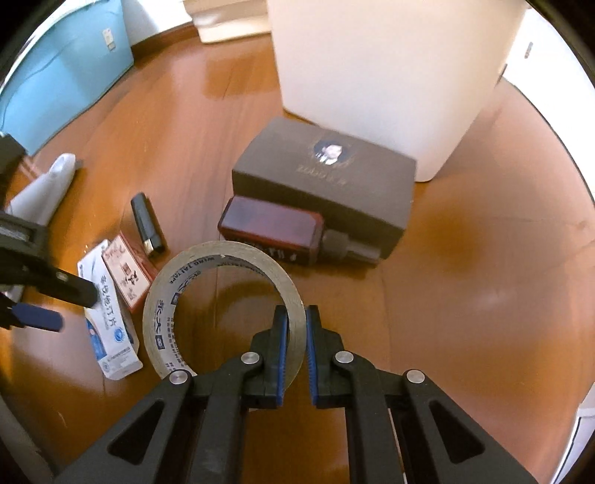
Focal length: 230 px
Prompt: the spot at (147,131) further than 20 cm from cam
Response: Yes

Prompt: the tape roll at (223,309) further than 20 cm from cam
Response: No

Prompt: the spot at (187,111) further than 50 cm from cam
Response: No

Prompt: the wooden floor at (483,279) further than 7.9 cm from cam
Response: Yes

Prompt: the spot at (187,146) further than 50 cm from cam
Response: No

